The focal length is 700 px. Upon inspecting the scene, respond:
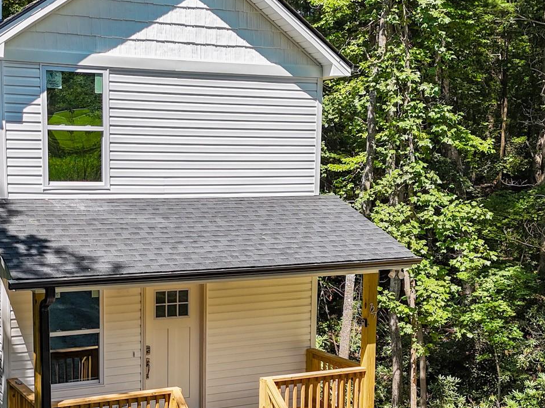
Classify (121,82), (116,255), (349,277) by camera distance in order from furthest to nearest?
(349,277) > (121,82) > (116,255)

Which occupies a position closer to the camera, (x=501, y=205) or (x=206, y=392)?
(x=206, y=392)

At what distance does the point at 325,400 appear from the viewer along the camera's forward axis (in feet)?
35.1

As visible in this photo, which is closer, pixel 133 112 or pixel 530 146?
pixel 133 112

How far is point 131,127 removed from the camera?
10.6 m

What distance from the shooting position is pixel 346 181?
19.6m

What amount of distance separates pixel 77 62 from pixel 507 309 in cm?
1237

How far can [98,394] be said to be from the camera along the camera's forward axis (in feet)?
33.6

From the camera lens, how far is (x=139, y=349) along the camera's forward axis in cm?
1059

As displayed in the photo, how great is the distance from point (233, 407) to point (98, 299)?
3159 millimetres

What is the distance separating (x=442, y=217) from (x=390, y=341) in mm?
5254

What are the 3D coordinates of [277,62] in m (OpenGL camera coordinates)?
(0.03, 2.31, -12.05)

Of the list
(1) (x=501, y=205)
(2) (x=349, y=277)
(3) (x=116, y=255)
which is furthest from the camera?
(1) (x=501, y=205)

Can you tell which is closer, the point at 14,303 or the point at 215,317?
the point at 14,303

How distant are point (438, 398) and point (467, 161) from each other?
874 cm

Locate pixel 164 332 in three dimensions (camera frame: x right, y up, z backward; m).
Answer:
(-1.73, -2.07, -10.93)

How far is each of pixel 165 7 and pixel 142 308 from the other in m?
4.63

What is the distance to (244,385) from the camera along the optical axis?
38.5 ft

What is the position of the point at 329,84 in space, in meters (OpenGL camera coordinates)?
(1.55, 3.40, -21.16)

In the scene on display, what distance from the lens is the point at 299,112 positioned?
12.3 meters

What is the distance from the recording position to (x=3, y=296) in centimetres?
897

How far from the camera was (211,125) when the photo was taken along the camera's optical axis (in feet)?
37.4

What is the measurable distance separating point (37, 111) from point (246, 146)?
3.60 metres
